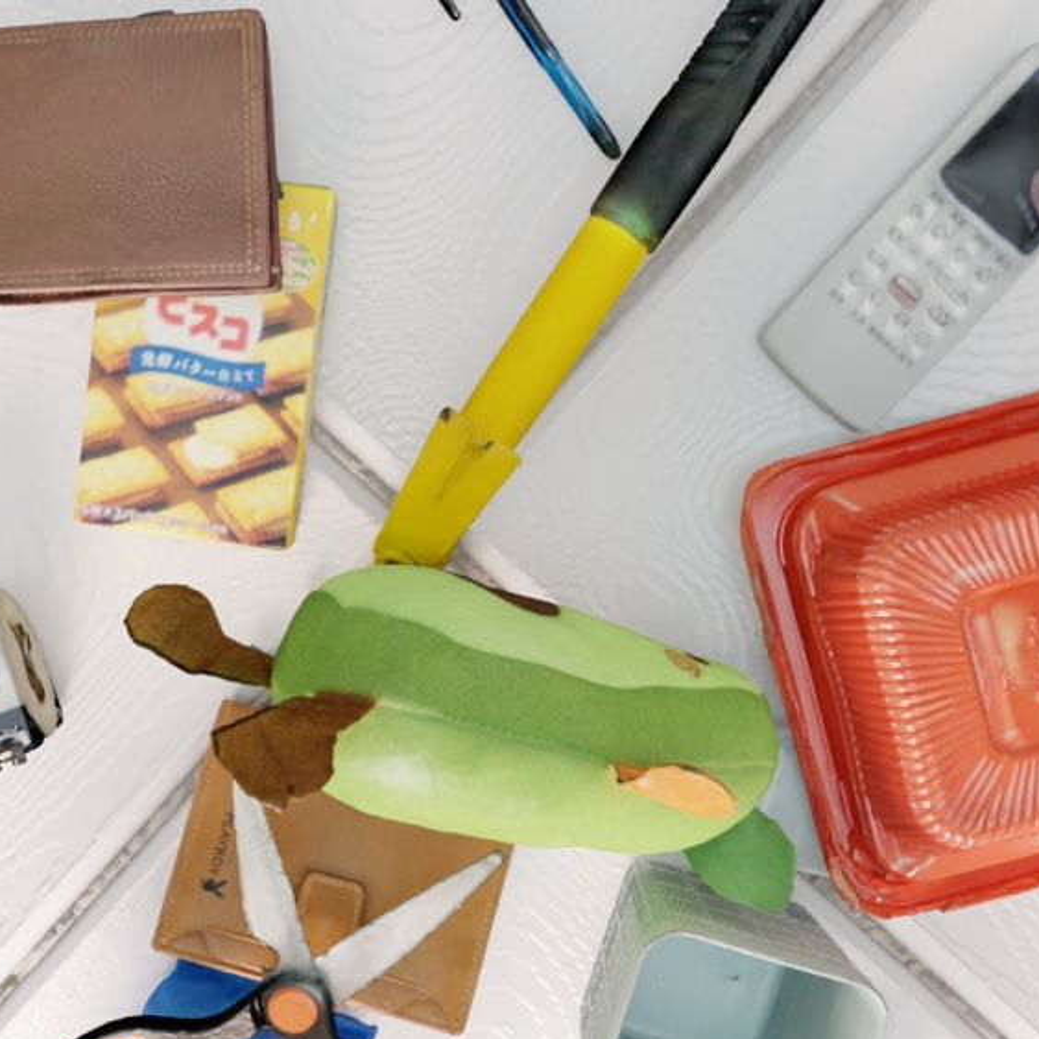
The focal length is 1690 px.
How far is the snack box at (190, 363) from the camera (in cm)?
65.9
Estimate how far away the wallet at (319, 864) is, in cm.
68.1
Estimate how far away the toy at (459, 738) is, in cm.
58.7
